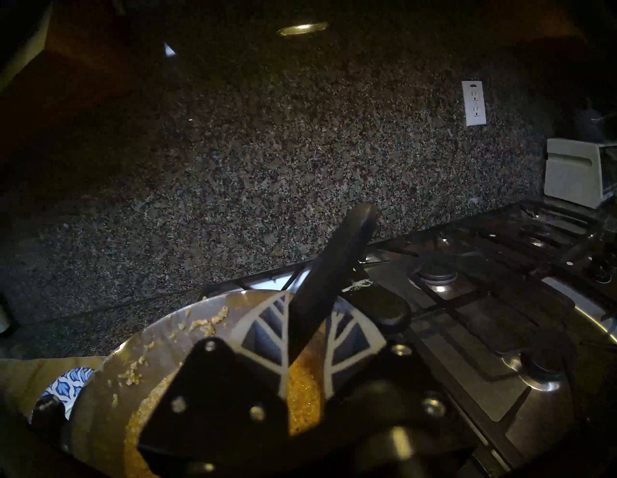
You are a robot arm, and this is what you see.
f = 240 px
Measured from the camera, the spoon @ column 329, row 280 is 10.7 cm away.
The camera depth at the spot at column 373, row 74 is 46.1 cm.
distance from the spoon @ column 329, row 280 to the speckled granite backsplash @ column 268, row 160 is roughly 43.1 cm
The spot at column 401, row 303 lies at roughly 15.9 cm from the camera.
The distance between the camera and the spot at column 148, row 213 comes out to 48.2 cm.
